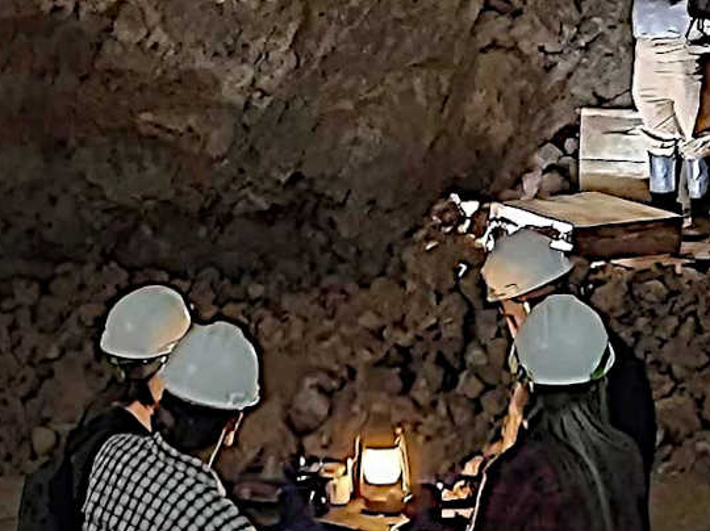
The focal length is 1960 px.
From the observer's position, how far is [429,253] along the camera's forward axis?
1007 centimetres

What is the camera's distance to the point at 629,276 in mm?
9711

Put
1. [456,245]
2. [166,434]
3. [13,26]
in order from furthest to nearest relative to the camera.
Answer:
[456,245]
[13,26]
[166,434]

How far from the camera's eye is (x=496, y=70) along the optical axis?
1073 cm

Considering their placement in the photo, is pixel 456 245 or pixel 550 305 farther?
pixel 456 245

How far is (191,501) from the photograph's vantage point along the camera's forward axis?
4.58 m

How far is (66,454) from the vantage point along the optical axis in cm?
546

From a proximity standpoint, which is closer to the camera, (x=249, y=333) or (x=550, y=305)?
(x=550, y=305)

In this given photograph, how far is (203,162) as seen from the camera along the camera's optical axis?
9.50 metres

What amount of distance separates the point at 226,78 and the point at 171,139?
16.2 inches

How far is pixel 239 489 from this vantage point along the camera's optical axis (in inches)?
230

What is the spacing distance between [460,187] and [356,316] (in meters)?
1.47

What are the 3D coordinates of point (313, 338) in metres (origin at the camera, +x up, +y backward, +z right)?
(-0.35, -9.33, -0.20)

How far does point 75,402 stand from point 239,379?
434 cm

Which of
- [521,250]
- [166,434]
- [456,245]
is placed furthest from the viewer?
[456,245]

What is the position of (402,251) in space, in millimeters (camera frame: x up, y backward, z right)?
(71, -10212, 249)

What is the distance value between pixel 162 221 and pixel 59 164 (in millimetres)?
696

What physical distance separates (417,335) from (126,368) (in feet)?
13.7

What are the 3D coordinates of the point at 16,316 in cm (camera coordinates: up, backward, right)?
(-24, -920, -160)

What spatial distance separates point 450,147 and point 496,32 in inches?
26.6

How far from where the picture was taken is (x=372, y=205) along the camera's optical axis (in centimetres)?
1026

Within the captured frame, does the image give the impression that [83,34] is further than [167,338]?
Yes

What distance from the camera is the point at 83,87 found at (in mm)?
8860
